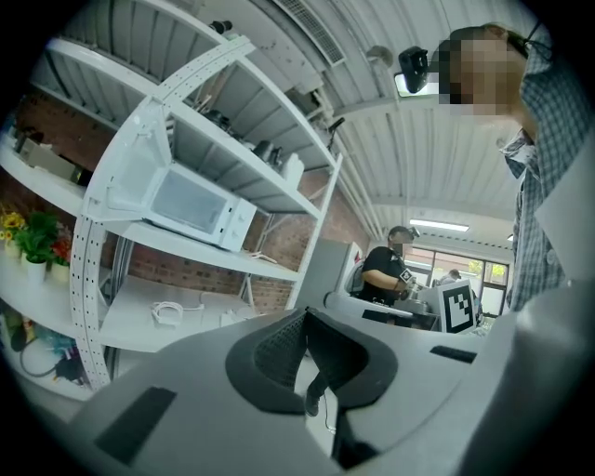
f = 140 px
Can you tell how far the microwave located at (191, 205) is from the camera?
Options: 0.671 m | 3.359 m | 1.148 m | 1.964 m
0.671 m
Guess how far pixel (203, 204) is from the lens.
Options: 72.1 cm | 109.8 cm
72.1 cm
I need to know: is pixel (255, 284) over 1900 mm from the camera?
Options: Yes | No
No
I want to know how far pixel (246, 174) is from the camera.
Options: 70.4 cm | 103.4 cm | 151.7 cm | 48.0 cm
70.4 cm
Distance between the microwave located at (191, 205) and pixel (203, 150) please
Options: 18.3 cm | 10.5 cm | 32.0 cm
32.0 cm
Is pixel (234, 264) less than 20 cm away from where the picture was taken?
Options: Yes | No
No
